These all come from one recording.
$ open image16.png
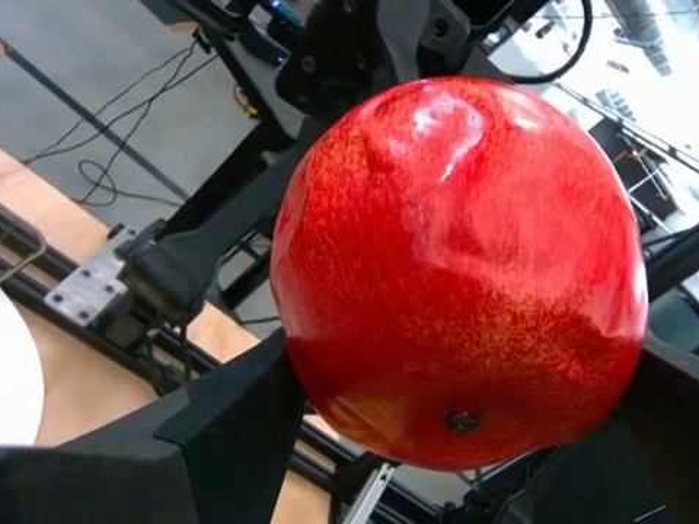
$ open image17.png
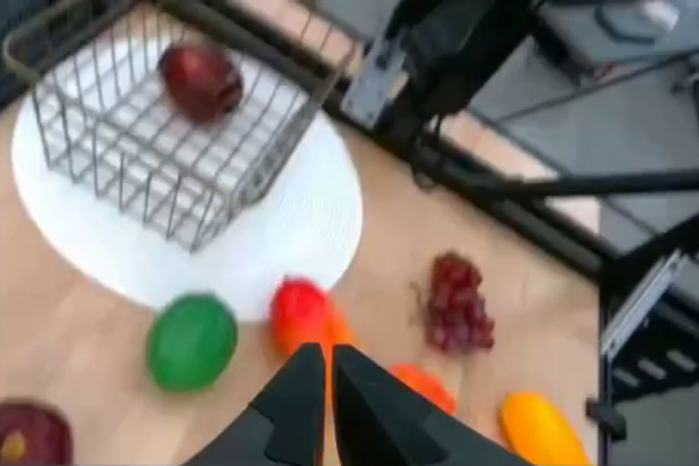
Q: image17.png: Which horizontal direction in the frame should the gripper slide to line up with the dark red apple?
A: left
